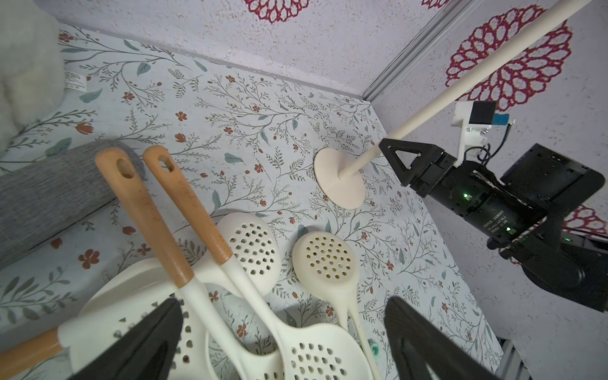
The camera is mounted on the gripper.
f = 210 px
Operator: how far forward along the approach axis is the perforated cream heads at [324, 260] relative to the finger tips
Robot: Roughly 0.161 metres.
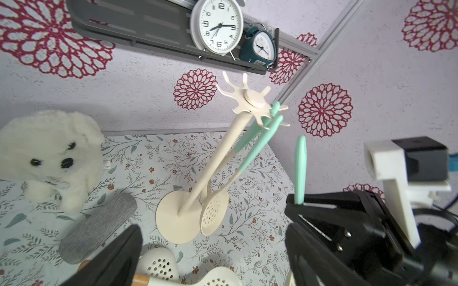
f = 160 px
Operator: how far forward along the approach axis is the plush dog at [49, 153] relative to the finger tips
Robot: Roughly 0.163 metres.
